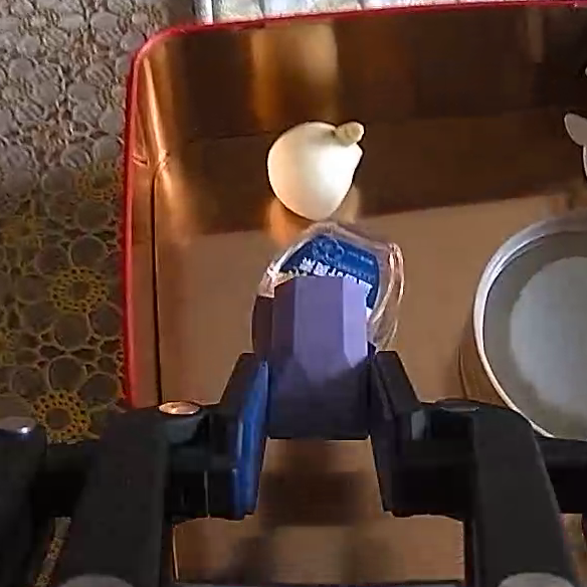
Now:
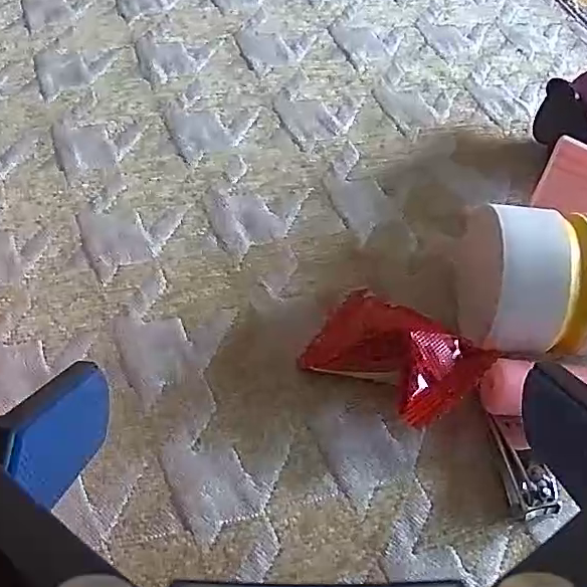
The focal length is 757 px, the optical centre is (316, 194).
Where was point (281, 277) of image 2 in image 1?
out of view
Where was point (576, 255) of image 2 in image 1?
out of view
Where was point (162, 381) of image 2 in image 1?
out of view
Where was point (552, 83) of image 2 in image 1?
out of view
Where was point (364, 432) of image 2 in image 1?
out of view
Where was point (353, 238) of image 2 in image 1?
out of view
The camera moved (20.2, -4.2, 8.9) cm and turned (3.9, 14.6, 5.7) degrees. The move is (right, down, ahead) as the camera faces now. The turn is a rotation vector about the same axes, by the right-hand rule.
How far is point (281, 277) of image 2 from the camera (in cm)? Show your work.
Match in image 1: out of view, so can't triangulate
Depth ≈ 24.4 cm
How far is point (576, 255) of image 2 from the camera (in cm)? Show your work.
Match in image 1: out of view, so can't triangulate
Depth ≈ 20.9 cm
